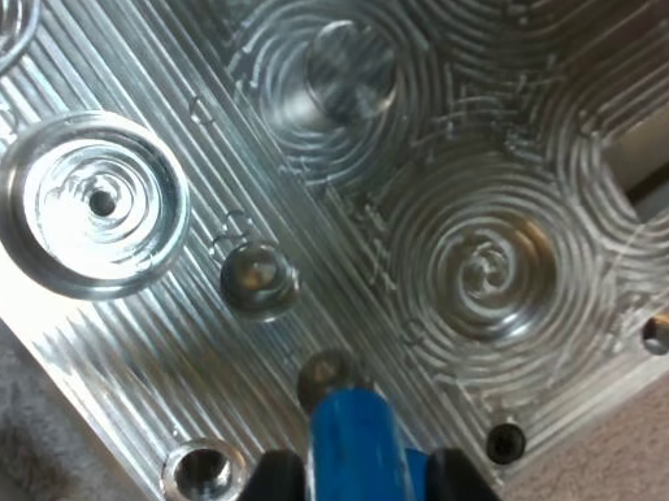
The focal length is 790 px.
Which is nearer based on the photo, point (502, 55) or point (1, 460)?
point (502, 55)

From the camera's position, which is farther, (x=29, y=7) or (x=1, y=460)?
(x=1, y=460)

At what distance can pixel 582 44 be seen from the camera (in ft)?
0.61

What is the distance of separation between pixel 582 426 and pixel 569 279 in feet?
0.12

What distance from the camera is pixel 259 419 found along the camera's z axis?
0.18 m

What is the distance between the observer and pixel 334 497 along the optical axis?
0.11 metres

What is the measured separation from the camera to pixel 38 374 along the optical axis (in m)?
0.17

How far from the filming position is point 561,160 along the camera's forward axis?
188mm

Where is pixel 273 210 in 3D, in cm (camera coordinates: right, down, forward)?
(-1.4, -0.9, 17.8)

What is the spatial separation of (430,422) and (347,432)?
62 mm

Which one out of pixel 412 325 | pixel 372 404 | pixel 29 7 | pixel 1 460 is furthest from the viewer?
pixel 1 460

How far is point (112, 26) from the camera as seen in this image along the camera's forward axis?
0.553 feet

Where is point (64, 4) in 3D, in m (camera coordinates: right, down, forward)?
(-0.056, -0.051, 0.167)

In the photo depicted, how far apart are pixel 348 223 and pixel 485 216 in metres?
0.03

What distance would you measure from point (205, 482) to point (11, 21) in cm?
10.9

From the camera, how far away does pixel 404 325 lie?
186mm

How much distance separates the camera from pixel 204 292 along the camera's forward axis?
17.7cm

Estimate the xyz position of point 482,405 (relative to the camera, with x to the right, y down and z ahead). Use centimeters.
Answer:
(3.6, 3.8, 19.1)

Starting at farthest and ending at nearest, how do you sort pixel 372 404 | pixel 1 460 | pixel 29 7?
pixel 1 460 > pixel 29 7 > pixel 372 404

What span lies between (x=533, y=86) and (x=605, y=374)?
7.3 centimetres

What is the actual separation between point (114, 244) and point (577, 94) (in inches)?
4.37

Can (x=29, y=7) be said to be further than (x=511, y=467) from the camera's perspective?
No

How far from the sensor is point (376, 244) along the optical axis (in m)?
0.18
